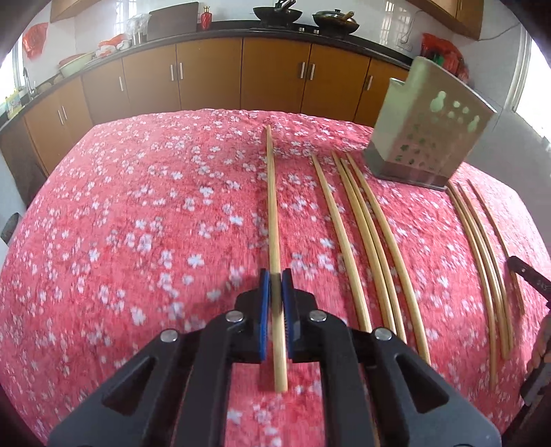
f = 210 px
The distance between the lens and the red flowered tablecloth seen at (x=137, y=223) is 14.0 centimetres.
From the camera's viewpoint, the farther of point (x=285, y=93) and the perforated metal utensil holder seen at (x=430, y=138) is point (x=285, y=93).
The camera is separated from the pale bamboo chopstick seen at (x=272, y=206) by 16.0 centimetres.
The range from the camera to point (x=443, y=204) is 20.1 centimetres.
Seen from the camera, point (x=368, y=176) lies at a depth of 20.8 centimetres.
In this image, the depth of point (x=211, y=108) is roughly 110.6 centimetres.
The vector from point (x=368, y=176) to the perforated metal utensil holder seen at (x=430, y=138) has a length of 8.5 centimetres.
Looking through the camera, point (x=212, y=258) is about 13.2 centimetres away.
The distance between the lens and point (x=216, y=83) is 98.2 centimetres.
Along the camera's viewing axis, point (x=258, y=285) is 10.2 centimetres out.
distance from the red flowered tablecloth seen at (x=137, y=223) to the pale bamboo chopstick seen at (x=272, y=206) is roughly 10.7 centimetres
